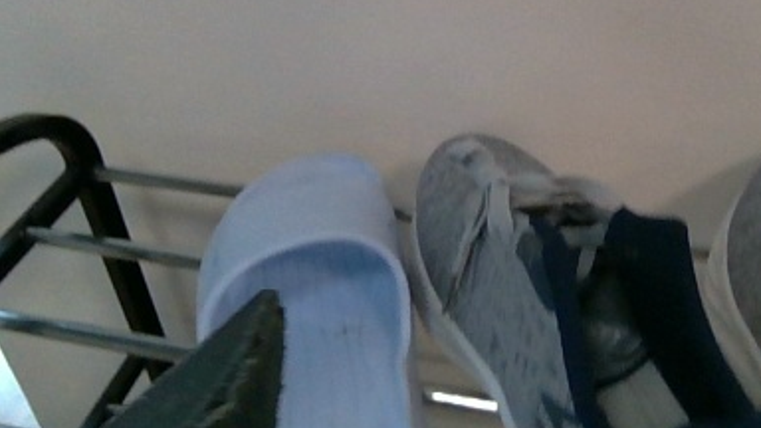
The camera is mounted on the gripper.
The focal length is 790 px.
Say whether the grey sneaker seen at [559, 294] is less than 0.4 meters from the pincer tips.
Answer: yes
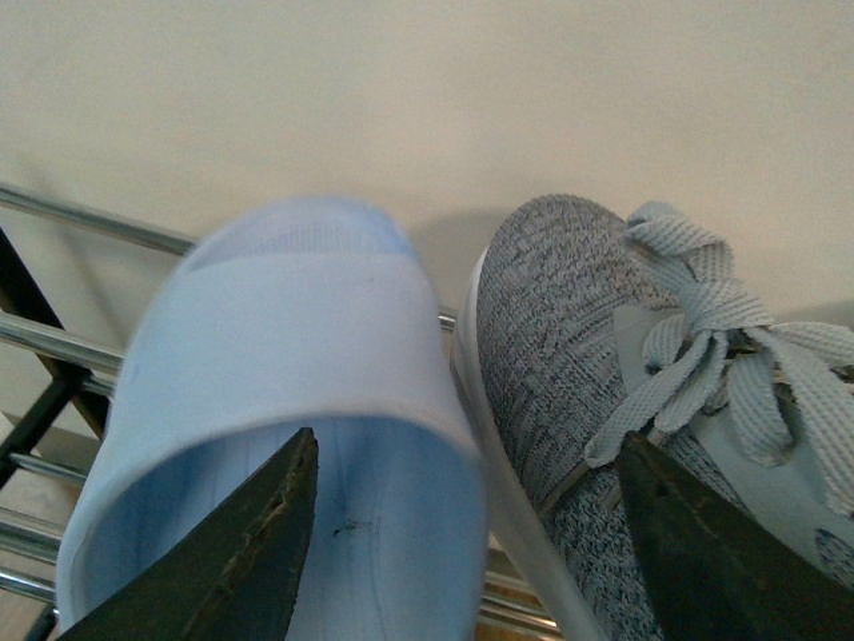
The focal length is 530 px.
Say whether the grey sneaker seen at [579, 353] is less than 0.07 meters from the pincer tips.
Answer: yes
